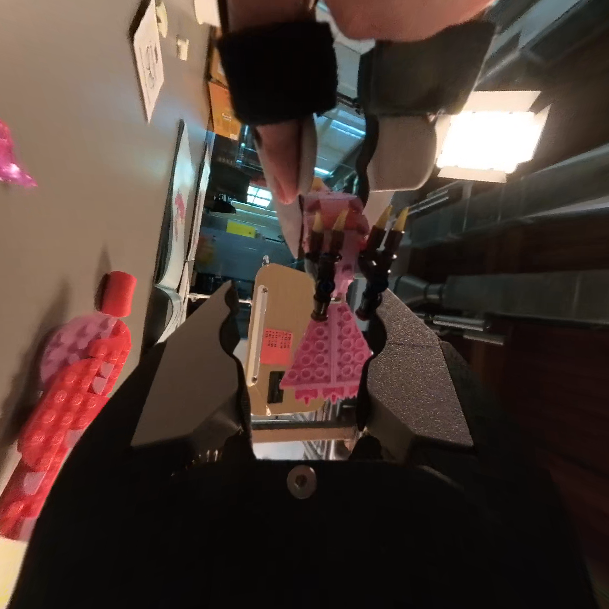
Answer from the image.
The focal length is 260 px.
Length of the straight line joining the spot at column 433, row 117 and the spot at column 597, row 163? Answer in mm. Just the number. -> 2307
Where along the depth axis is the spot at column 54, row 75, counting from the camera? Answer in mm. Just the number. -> 96
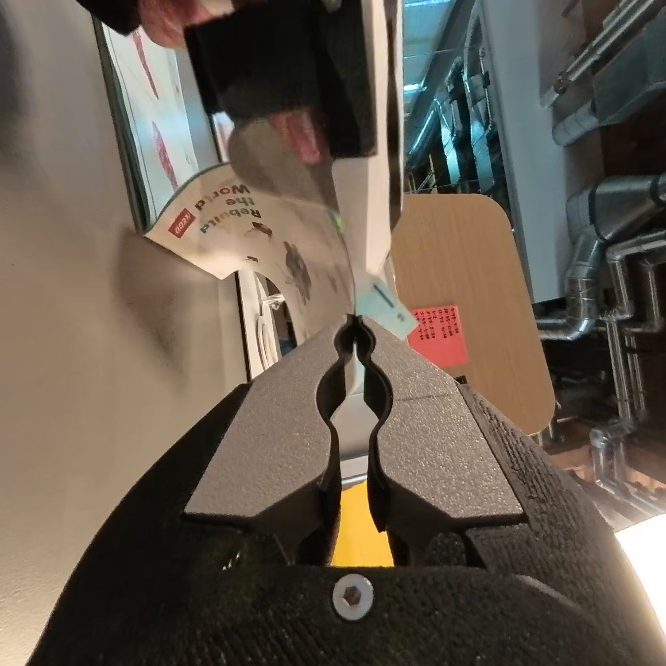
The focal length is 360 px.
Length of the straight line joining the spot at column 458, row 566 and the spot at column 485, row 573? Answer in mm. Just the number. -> 5
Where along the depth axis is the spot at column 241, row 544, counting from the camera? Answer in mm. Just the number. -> 60
